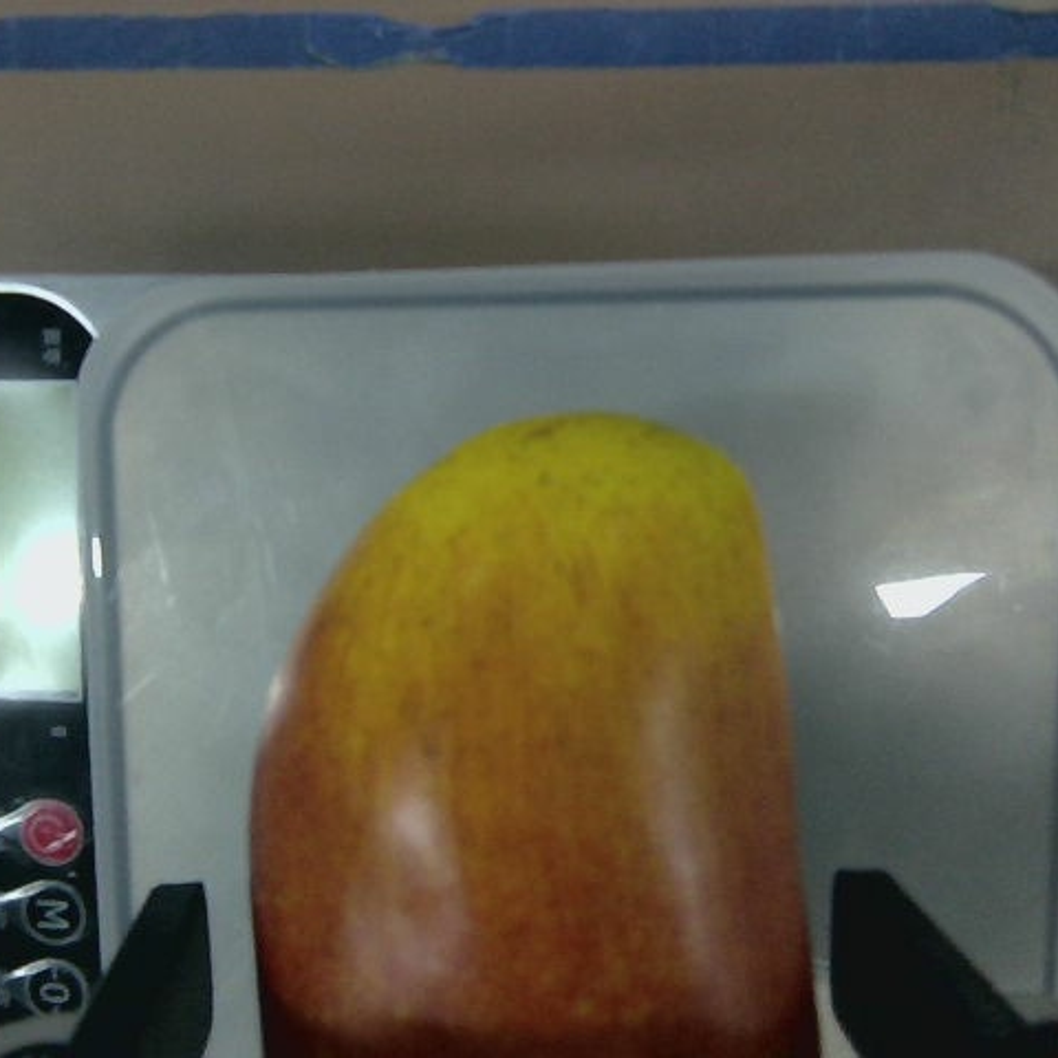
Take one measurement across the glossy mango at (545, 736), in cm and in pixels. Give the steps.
True size ~ 5.9 cm
Opposite edges: (267, 736), (787, 736)
Size in pixels = 787 - 267 = 520 px
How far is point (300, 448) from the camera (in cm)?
15.1
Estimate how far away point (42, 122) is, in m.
0.190
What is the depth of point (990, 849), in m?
0.147
